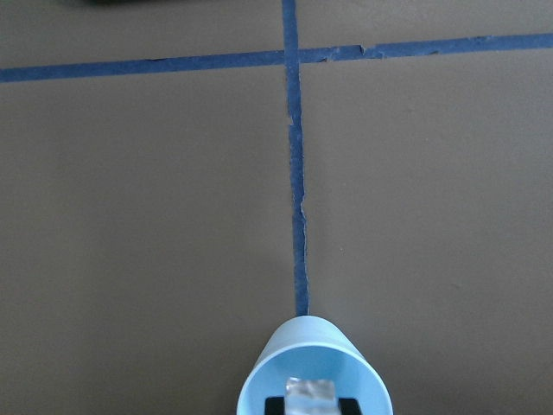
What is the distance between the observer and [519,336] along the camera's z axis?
27.5 centimetres

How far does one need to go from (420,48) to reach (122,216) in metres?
0.238

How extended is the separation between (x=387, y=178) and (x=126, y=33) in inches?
8.24

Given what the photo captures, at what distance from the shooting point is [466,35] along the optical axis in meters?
0.272

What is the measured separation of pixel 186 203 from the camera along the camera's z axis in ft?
0.926

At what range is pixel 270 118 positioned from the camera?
0.278m

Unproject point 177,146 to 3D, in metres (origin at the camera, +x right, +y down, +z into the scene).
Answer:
(-0.070, -0.042, 0.281)

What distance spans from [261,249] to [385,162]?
10.5cm

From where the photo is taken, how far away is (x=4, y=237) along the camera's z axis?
11.32 inches

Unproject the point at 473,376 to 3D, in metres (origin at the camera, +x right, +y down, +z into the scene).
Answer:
(0.136, 0.118, 0.276)

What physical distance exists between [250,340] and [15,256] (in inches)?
7.08

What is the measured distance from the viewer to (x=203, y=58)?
0.280 meters

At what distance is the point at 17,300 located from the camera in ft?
0.946

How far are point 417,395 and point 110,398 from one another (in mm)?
218

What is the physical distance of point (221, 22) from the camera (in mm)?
278

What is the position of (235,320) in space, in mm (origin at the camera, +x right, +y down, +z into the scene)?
(-30, 81, 282)

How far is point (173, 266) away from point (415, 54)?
224mm

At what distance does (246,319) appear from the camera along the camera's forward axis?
0.282 meters
